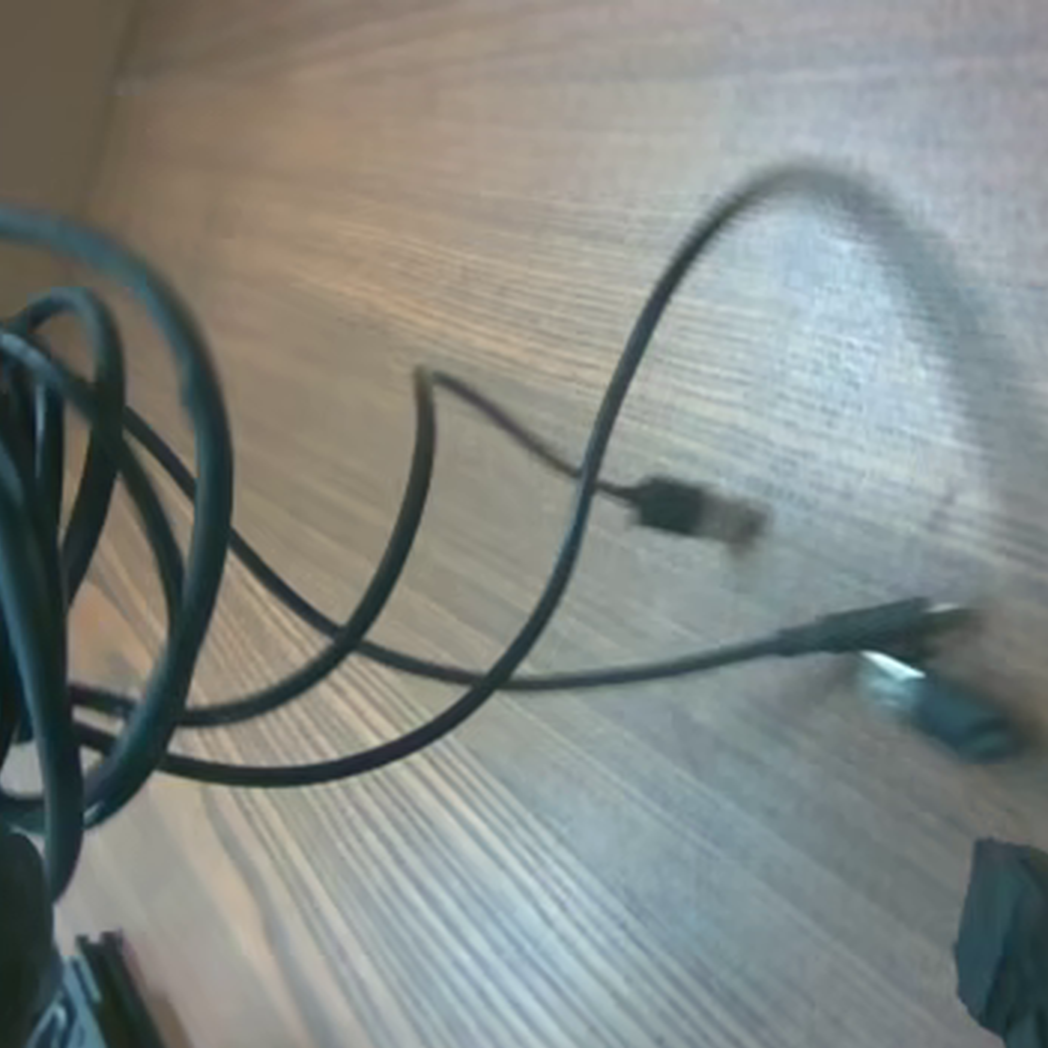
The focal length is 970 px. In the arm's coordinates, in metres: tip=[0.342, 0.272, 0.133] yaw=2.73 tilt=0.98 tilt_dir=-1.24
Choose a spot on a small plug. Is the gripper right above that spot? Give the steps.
Small plug: at (679, 506)
Where the gripper would land: (1030, 825)
Offset right in the picture ≈ -0.083 m
Offset up in the picture ≈ 0.082 m
Picture right, in the arm's axes = (cos(yaw), sin(yaw)) = (cos(2.73), sin(2.73)) = (-0.916, 0.400)
Picture up, in the arm's axes = (-sin(yaw), cos(yaw)) = (-0.400, -0.916)
Move = offset right * picture right + offset up * picture up = -0.083 * (-0.916, 0.400) + 0.082 * (-0.400, -0.916) = (0.043, -0.108) m
Target = tip + move = (0.342, 0.272) + (0.043, -0.108) = (0.385, 0.164) m
Length of the move = sqrt(0.043^2 + (-0.108)^2) = 0.116 m
Lined up (within 0.02 m)? 0.116 >= 0.02, so no
